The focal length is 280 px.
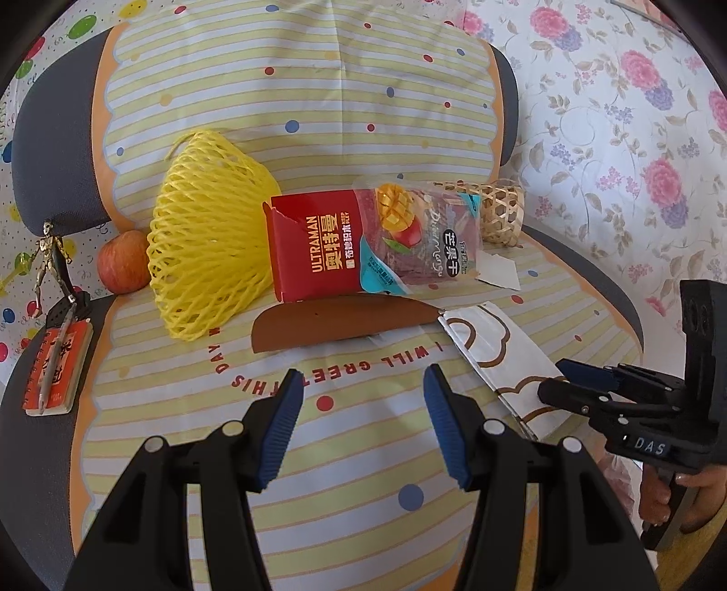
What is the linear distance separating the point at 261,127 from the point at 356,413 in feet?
0.904

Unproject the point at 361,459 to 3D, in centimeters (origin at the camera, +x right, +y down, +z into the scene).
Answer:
(0.0, 7.9, 13.0)

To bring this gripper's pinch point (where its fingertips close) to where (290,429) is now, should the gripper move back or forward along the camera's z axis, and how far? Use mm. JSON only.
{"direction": "back", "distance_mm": 35}

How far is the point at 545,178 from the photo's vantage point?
0.546 meters

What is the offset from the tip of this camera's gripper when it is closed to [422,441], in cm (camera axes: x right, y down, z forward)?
(3.4, 4.2, 1.3)

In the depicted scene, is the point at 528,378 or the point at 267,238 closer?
the point at 528,378

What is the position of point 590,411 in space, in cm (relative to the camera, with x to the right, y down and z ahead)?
(14.0, 6.5, 12.1)

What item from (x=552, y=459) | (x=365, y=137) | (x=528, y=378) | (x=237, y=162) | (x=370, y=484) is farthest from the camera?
(x=365, y=137)

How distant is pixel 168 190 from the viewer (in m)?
0.163

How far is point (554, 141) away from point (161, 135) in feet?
2.532

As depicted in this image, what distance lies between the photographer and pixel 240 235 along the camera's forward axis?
0.193 metres

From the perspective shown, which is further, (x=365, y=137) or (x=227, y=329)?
(x=365, y=137)

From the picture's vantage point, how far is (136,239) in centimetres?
22.8

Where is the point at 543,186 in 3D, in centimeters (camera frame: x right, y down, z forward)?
(46.3, -30.9, 56.1)

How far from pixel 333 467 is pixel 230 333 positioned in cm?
12.7

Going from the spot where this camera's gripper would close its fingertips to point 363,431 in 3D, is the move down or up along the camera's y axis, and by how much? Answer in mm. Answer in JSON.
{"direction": "down", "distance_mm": 32}

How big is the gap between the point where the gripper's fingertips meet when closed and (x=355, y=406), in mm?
30

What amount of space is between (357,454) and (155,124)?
341 mm

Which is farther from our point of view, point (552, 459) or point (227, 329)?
point (227, 329)

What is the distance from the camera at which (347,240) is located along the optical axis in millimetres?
207

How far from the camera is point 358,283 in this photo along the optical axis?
21.5cm

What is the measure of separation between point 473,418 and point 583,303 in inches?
12.04

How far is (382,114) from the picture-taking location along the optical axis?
0.287m

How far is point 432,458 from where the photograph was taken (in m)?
0.137

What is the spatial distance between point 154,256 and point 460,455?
0.220 metres

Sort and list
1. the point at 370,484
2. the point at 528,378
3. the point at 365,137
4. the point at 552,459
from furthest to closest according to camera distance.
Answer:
the point at 365,137 > the point at 528,378 > the point at 370,484 > the point at 552,459

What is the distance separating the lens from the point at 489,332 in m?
0.203
